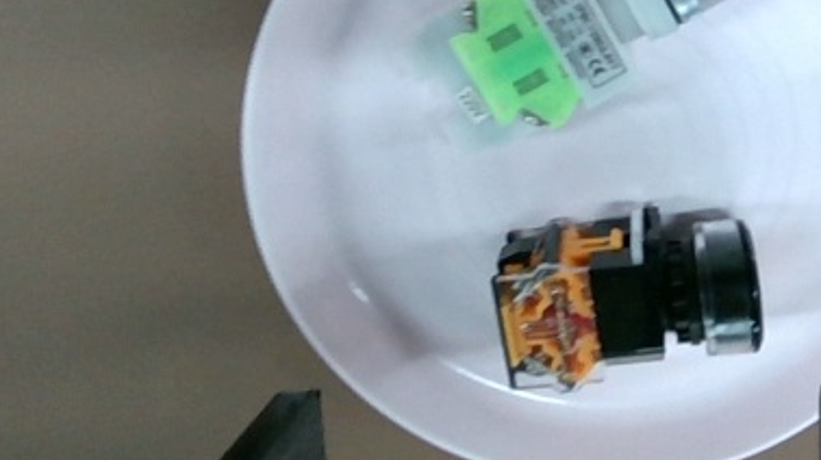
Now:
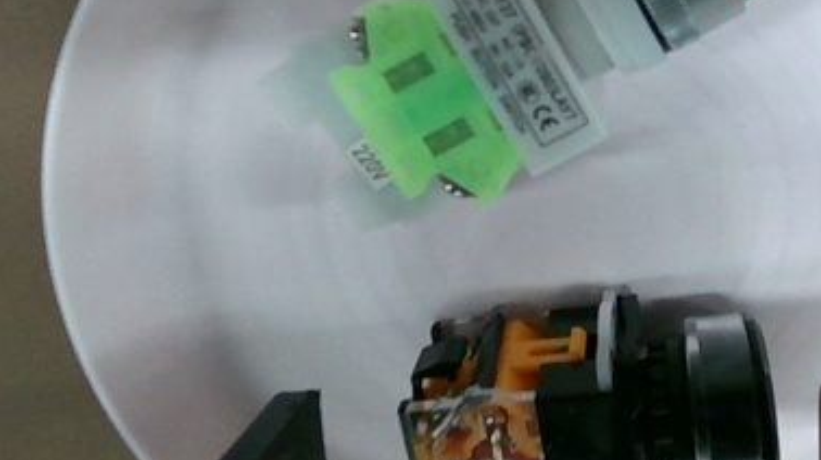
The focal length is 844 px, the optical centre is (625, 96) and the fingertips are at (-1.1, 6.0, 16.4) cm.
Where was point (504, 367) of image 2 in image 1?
[564, 255]
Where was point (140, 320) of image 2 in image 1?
[302, 230]
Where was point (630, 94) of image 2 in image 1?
[652, 57]
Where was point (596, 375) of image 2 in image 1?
[631, 255]
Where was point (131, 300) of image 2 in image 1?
[296, 215]
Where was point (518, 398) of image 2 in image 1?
[576, 271]
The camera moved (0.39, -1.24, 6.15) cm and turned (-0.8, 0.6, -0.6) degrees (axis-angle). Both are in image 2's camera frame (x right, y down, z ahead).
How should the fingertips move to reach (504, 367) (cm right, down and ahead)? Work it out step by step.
Match in image 1: (564, 255)
Lens distortion: small
Corrected for the turn = (564, 255) rotated by (0.8, -0.6, 0.6) degrees = (554, 242)
Parallax in y = 242 - 367 = -125 px
Pixels from centre = 242 - 96 = 146 px
Depth = (focal length * move down - pixels from centre * move ahead) / parallax = (844 * (-1.24) - 146 * 6.15) / (-125) = (-1046.56 - 897.9) / (-125) = -1944.46 / (-125) = 15.6 cm
Right of the camera = (x - centre x) * depth / focal length = (504 - 625) * 15.6 / 844 = -2.2 cm
Down from the camera = (y - centre y) * depth / focal length = (367 - 96) * 15.6 / 844 = 5.0 cm
Offset = (right, down, depth) - fingertips = (-2.2, 5.0, 15.6) - (-1.1, 6.0, 16.4) = (-1.1, -1.0, -0.8) cm
Would closing now pinch that exact spot? maybe
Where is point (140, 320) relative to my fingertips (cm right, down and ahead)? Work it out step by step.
Match in image 1: (302, 230)
Lens distortion: small
Corrected for the turn = (302, 230) rotated by (0.8, -0.6, 0.6) degrees = (291, 215)
Parallax in x = 291 - 140 = 151 px
Pixels from centre = 291 - 625 = -334 px
Depth = (focal length * move right - pixels from centre * move ahead) / parallax = (844 * 0.39 - (-334) * 6.15) / 151 = (329.16 - (-2054.1)) / 151 = 2383.26 / 151 = 15.8 cm
Right of the camera = (x - centre x) * depth / focal length = (140 - 625) * 15.8 / 844 = -9.1 cm
Down from the camera = (y - centre y) * depth / focal length = (320 - 96) * 15.8 / 844 = 4.2 cm
Offset = (right, down, depth) - fingertips = (-9.1, 4.2, 15.8) - (-1.1, 6.0, 16.4) = (-8.0, -1.8, -0.6) cm
Would closing now pinch that exact spot? no
